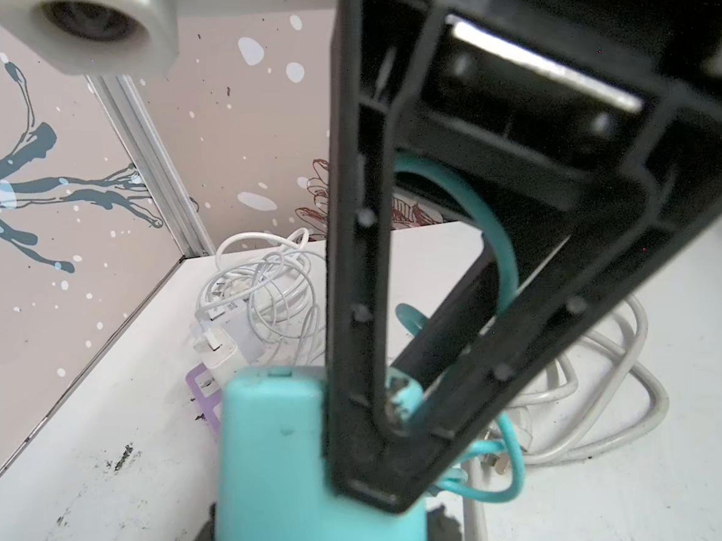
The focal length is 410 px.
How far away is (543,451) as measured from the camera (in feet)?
0.902

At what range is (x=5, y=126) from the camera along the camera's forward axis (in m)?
0.457

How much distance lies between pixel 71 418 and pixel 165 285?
0.760 feet

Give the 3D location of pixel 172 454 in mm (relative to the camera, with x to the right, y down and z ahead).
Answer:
(-166, 151, 340)

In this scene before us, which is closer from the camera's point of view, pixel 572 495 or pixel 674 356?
pixel 572 495

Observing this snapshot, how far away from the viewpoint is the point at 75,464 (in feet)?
1.171

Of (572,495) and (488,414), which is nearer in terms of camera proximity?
(488,414)

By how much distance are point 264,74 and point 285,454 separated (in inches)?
21.76

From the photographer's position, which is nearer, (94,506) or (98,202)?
(94,506)

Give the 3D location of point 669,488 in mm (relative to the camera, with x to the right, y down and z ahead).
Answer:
(169, 114, 243)

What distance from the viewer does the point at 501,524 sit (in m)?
0.245

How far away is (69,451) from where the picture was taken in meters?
0.370

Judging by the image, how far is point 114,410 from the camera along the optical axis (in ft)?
1.326

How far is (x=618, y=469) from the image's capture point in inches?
10.11

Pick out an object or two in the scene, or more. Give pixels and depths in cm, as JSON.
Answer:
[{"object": "teal plastic charger plug", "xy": [304, 482], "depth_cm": 7.7}]

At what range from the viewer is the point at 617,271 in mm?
65

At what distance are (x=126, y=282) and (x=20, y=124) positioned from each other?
22.6 centimetres

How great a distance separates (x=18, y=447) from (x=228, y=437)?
520mm
